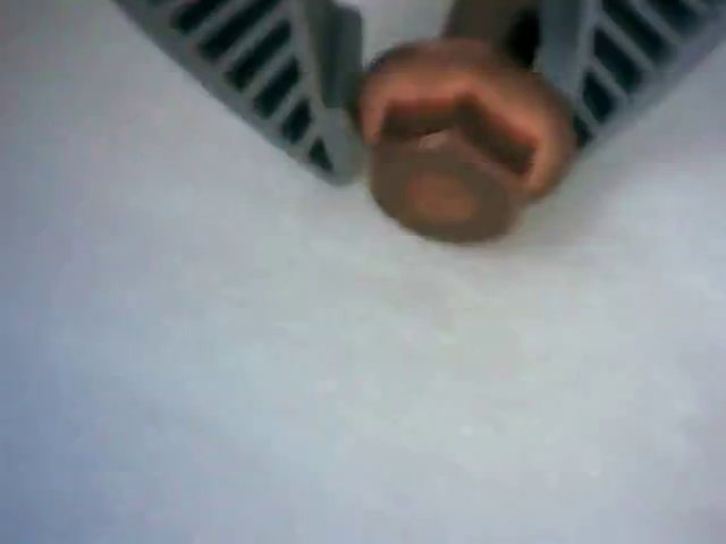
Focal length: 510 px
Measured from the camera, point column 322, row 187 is 127 mm away.
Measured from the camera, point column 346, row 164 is 102 mm away.
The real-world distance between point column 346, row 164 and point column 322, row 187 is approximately 26 mm.
